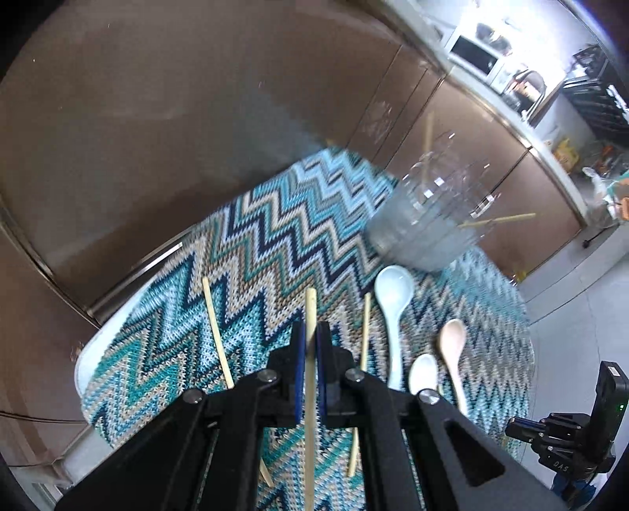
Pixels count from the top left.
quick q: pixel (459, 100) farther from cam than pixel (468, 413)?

Yes.

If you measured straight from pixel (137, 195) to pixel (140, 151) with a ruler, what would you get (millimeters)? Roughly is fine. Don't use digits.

Forty-four millimetres.

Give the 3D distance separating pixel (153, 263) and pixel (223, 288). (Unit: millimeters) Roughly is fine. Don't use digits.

Ninety-seven millimetres.

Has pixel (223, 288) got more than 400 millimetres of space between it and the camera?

No.

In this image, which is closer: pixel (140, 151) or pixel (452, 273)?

Pixel (140, 151).

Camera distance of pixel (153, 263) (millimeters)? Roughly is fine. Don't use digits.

Two hundred thirty millimetres.

